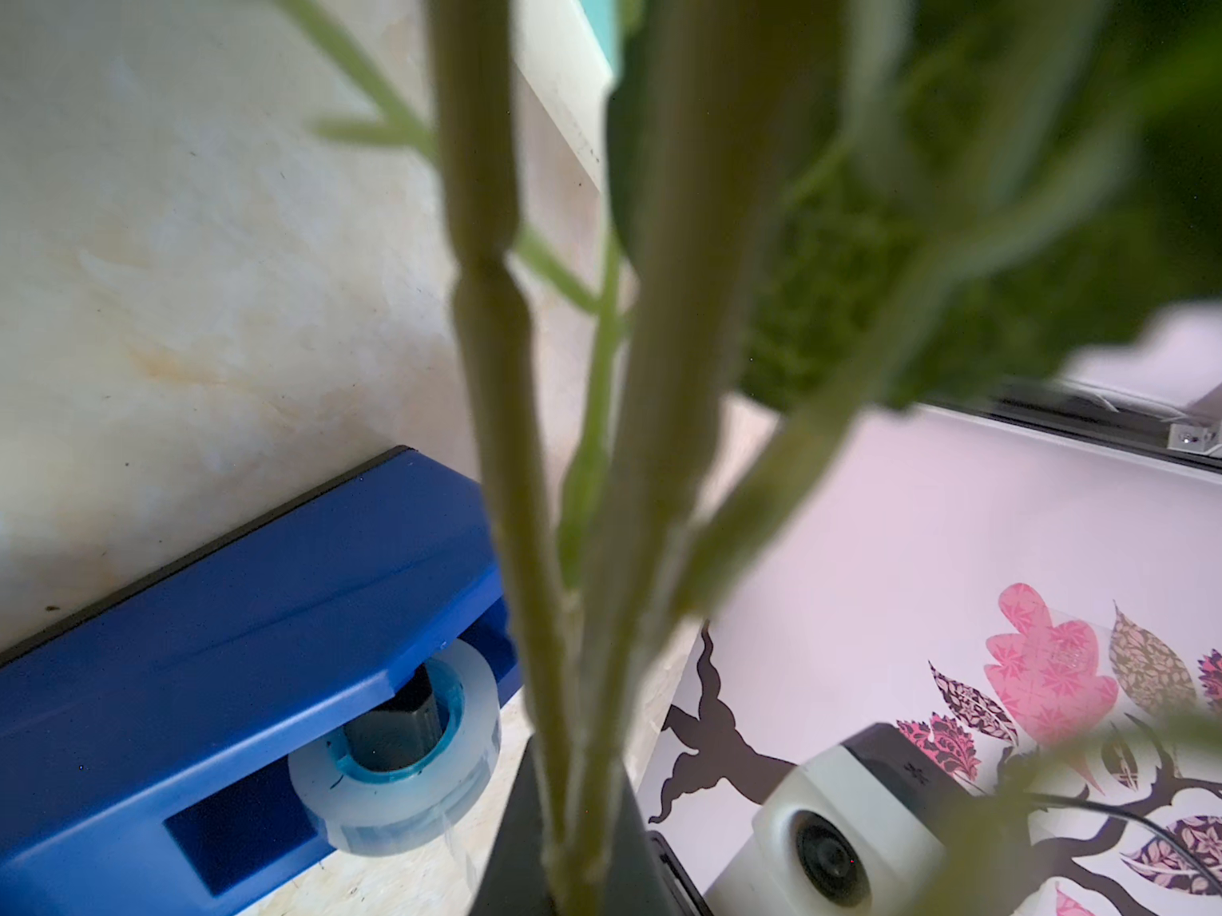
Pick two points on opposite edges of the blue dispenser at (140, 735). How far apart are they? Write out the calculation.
True span: about 7.2 cm
Opposite edges: (77, 615), (234, 912)
Span in pixels = sqrt((234 - 77)^2 + (912 - 615)^2) = 336 px
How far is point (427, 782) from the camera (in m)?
0.121
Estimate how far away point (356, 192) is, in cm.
14.9
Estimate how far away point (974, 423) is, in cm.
67.4
